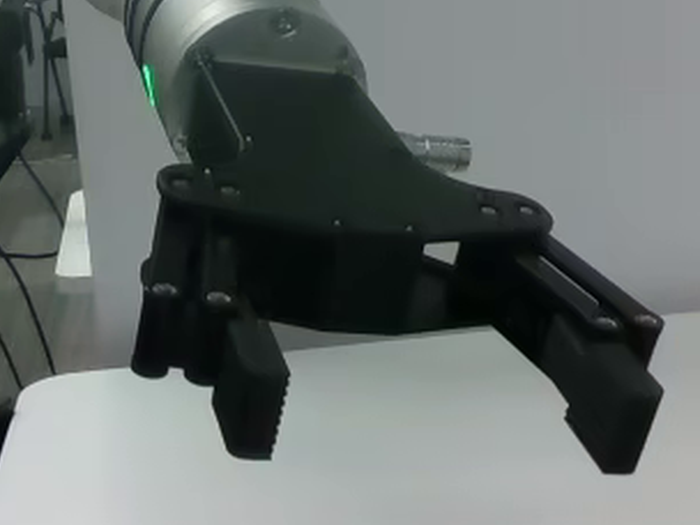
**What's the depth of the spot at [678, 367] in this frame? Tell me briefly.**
0.753 meters, roughly.

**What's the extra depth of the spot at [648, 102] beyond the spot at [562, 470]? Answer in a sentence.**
That's about 0.171 meters.

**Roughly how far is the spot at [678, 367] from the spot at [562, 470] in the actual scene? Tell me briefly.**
Approximately 0.143 meters.

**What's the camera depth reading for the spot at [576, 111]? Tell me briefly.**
0.809 meters from the camera.

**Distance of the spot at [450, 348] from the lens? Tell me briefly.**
Approximately 0.805 meters.

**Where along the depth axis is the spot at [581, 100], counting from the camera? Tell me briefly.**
Depth: 0.807 meters.

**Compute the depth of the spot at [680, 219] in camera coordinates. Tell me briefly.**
Estimated at 0.833 meters.

